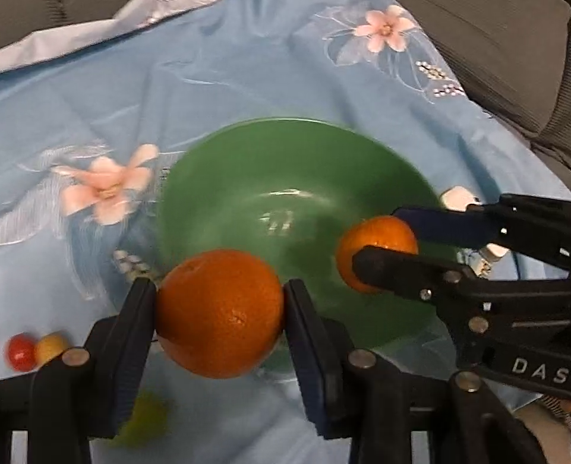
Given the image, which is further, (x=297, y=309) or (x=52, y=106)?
(x=52, y=106)

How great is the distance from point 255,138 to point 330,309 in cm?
15.0

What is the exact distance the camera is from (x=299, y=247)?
0.308 meters

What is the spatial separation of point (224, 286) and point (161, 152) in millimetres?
275

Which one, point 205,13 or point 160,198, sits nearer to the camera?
point 160,198

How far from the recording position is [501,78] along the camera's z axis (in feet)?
1.894

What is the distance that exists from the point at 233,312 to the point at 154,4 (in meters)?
0.558

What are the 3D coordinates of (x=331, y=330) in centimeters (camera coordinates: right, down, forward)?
(1.3, 2.6, 9.5)

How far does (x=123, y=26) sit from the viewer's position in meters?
0.449

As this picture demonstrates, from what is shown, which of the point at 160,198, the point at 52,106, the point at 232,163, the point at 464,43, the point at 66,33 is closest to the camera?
the point at 160,198

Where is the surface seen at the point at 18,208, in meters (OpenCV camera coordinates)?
(-0.221, -0.015, 0.244)

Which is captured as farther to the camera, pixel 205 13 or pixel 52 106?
pixel 205 13

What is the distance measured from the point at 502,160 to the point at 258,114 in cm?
37.6

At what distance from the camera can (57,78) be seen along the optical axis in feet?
1.337

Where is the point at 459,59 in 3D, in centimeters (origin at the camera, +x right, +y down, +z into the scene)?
(35.0, -31.5, 58.9)

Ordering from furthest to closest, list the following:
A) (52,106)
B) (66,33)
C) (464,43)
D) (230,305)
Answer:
(464,43)
(66,33)
(52,106)
(230,305)

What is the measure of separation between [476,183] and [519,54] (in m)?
0.379

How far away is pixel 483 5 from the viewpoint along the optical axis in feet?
1.820

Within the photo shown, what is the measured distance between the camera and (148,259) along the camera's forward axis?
0.811 feet

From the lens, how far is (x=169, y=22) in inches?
19.64

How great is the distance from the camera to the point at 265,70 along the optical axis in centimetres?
50.7

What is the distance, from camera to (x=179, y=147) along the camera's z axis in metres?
0.361

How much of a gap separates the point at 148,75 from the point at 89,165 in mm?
158
